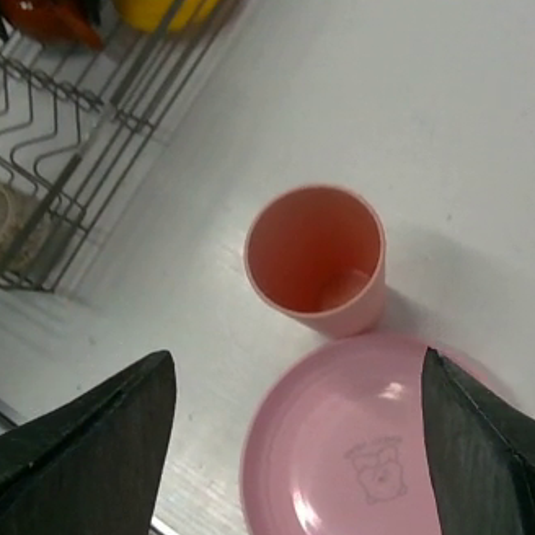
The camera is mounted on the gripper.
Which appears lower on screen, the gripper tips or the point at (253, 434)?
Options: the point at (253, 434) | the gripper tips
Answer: the point at (253, 434)
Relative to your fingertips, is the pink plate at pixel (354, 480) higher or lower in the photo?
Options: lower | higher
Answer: lower
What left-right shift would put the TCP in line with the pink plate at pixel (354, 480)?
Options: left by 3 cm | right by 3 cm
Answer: right by 3 cm
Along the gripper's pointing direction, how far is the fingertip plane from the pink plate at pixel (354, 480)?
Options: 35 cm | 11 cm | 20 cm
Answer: 11 cm
